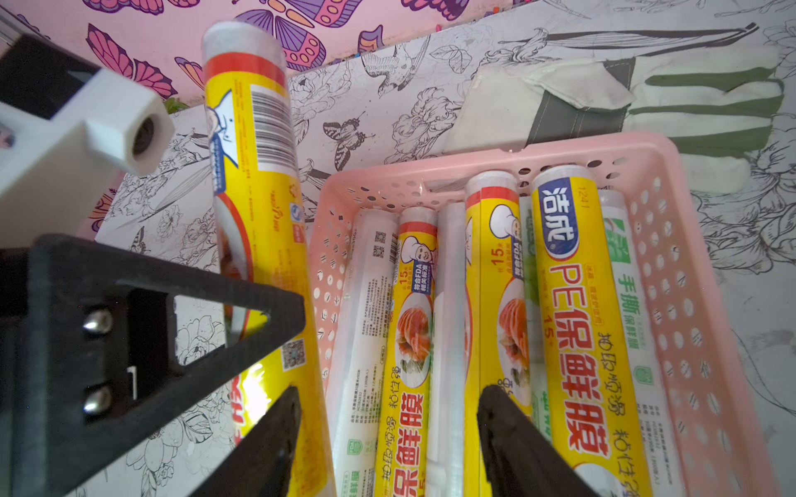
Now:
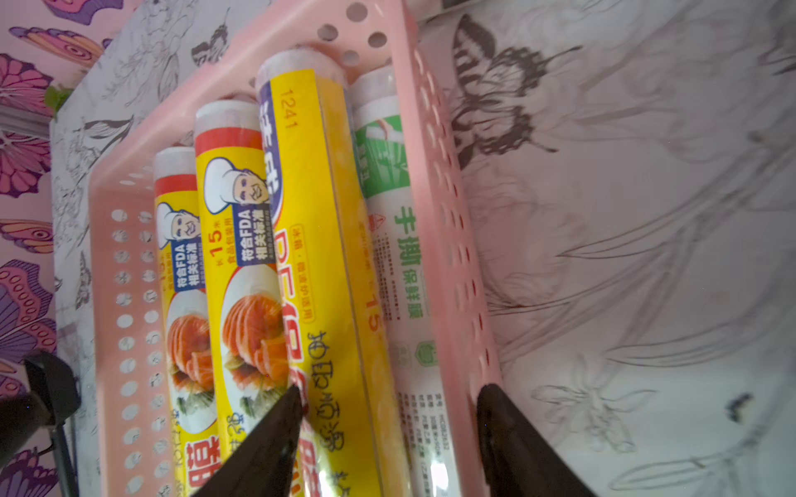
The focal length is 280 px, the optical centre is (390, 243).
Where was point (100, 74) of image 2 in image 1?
hidden
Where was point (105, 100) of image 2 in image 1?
hidden
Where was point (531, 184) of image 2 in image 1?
hidden
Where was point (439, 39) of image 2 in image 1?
hidden
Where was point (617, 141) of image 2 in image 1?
hidden
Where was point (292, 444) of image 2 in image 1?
on the gripper
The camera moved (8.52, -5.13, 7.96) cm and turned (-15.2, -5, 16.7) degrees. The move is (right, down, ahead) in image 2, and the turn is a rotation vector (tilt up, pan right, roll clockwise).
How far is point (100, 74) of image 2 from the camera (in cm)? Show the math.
Match in image 1: hidden, so can't triangulate
Depth ≈ 41.7 cm
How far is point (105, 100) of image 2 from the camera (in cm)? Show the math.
Match in image 1: hidden, so can't triangulate
Depth ≈ 40.4 cm
